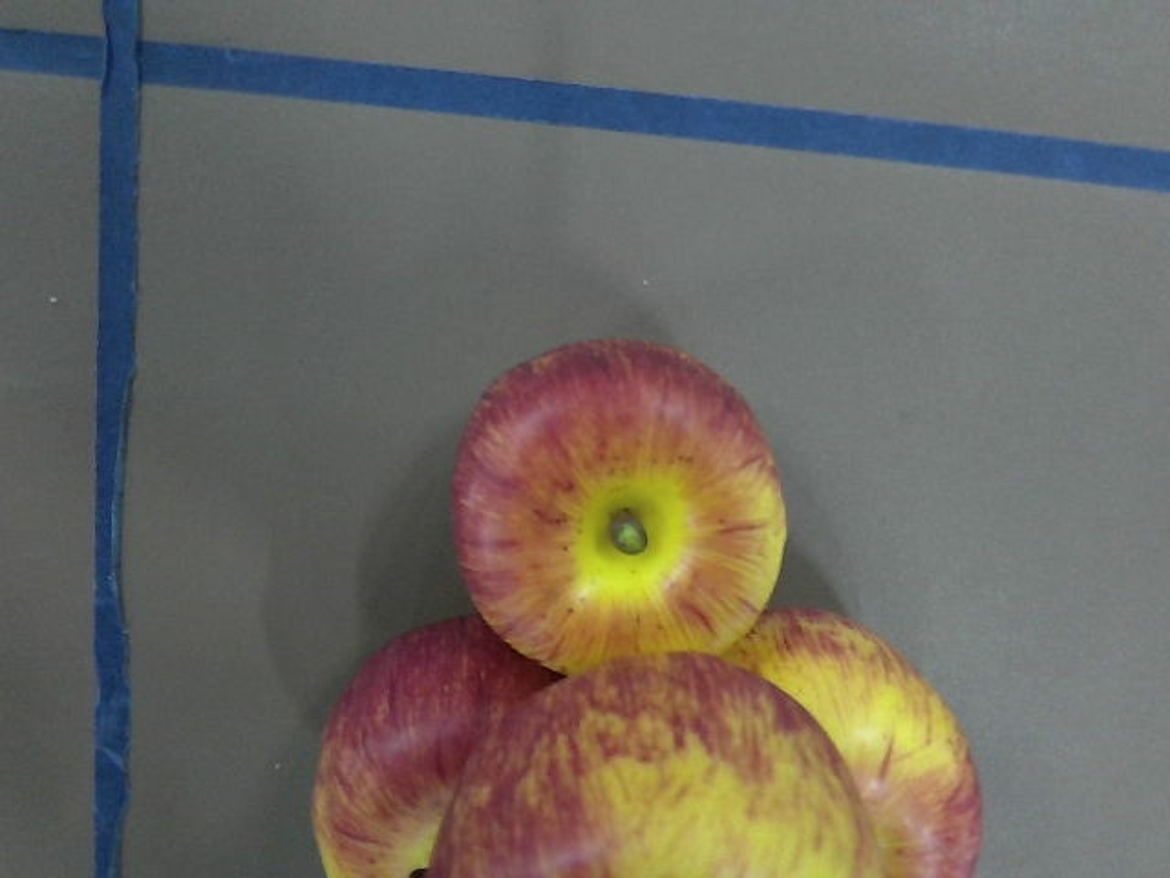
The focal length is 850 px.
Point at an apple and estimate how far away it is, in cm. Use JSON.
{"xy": [618, 513], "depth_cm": 15.8}
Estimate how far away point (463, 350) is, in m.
0.214
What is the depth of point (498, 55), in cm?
20.4
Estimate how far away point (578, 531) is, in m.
0.158
